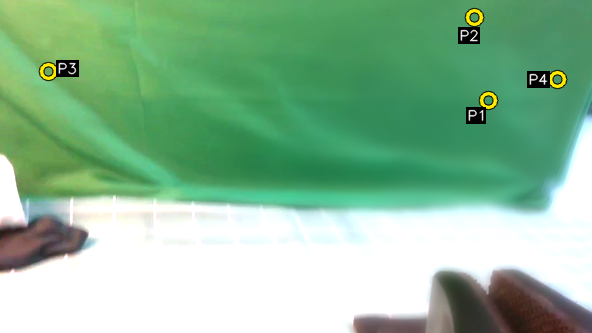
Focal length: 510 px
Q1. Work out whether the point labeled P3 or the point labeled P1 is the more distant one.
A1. the point labeled P1

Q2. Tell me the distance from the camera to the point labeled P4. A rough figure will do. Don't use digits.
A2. seventy-six centimetres

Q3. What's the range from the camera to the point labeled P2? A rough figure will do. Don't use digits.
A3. sixty-eight centimetres

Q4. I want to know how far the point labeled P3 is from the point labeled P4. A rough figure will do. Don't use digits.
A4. sixty-nine centimetres

